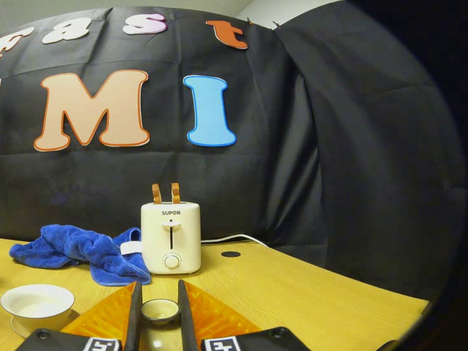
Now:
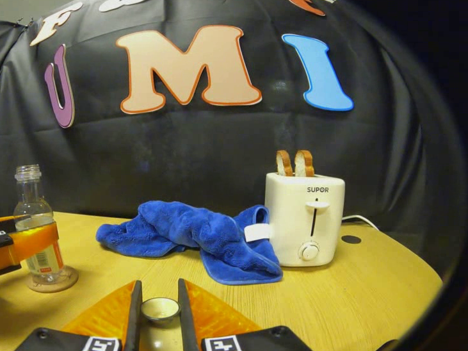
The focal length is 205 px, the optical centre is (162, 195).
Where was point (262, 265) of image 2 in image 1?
[132, 271]
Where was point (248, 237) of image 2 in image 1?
[123, 251]
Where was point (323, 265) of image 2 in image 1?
[191, 272]
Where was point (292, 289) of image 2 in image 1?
[158, 289]
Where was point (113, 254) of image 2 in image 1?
[22, 266]
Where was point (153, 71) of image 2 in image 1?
[64, 113]
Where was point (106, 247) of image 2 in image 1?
[17, 261]
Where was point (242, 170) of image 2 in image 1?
[129, 200]
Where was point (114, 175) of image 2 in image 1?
[25, 202]
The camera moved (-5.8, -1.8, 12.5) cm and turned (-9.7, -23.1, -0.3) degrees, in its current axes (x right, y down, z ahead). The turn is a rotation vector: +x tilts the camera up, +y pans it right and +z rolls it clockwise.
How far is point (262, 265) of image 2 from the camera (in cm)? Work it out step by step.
Match in image 1: (132, 271)
Lens distortion: too large to triangulate
Depth by eye ~ 28.2 cm
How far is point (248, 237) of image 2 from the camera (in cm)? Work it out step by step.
Match in image 1: (123, 251)
Lens distortion: too large to triangulate
Depth by eye ~ 34.4 cm
